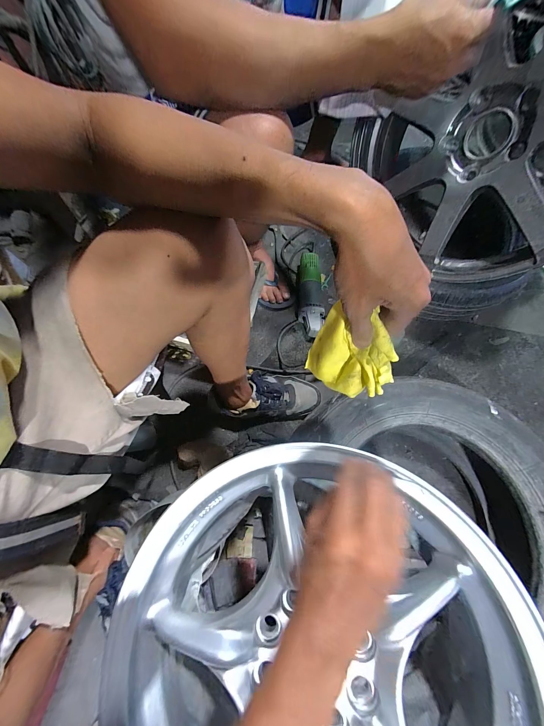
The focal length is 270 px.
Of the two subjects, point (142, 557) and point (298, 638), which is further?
point (142, 557)

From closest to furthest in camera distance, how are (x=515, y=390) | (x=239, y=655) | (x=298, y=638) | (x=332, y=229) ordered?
1. (x=332, y=229)
2. (x=298, y=638)
3. (x=239, y=655)
4. (x=515, y=390)

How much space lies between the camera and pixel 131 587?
11.42 inches

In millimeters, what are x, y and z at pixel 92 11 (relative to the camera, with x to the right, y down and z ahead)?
(-266, -521, 397)

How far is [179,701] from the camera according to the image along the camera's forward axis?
0.30 metres

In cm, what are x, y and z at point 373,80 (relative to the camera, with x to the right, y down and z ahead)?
(11.9, -33.0, 31.3)

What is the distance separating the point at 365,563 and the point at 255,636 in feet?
0.59

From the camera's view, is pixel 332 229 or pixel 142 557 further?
pixel 142 557

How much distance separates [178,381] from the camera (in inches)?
26.80

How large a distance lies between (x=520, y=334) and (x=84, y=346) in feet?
3.33

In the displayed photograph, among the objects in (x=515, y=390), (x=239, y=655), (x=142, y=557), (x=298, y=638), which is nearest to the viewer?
(x=298, y=638)

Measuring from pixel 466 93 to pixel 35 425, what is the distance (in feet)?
2.74

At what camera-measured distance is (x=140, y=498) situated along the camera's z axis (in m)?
0.59

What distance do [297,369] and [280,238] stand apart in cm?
44.3

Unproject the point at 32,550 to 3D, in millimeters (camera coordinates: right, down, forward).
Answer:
(-264, 207, 295)

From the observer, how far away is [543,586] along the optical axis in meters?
0.43

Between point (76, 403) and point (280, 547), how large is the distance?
28.5 centimetres

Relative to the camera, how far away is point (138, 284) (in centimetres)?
25.0

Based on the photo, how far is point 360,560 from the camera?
201mm

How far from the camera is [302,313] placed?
26.99 inches

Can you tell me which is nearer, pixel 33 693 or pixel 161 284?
pixel 161 284

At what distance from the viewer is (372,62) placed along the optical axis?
0.29 m

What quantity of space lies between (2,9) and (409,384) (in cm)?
110.2
